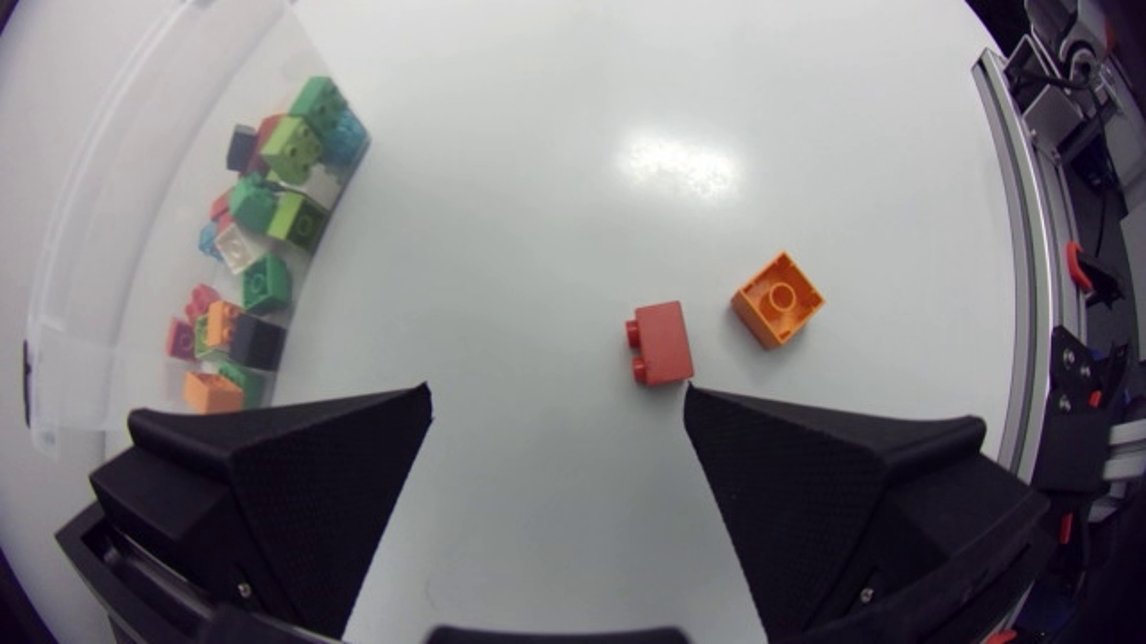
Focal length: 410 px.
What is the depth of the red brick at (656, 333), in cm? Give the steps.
Real size: about 3.2 cm
Edges: (652, 304), (665, 383)
Apparent size = sqrt((665 - 652)^2 + (383 - 304)^2) = 80 px
Depth = focal length * real size / apparent size = 410 * 3.2 / 80 = 16.4 cm
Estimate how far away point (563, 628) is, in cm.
15.4
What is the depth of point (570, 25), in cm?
25.8
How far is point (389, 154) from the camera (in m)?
0.254
